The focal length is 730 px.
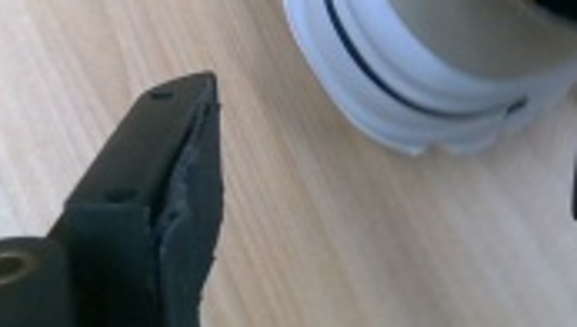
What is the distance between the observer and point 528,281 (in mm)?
221

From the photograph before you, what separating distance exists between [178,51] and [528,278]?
12.5 centimetres

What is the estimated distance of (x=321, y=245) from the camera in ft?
0.711

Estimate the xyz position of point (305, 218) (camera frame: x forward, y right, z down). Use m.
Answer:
(0.216, 0.005, 0.016)

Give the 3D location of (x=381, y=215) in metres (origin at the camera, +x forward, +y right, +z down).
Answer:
(0.218, 0.028, 0.015)

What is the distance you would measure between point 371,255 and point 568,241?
0.203 feet

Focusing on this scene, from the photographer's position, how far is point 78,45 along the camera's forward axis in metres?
0.213

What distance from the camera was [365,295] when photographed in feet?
0.713

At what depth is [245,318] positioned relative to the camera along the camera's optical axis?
0.214m

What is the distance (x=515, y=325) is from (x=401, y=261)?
39mm

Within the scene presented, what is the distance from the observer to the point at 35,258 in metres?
0.069

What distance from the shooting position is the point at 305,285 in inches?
8.51

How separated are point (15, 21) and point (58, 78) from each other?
0.021 m

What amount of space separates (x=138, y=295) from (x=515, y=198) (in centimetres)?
17.1

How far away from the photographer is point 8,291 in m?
0.066

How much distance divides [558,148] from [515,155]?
0.015 meters

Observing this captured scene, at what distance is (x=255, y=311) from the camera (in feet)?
0.704

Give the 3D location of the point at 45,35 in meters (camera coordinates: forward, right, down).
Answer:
(0.213, -0.070, -0.038)
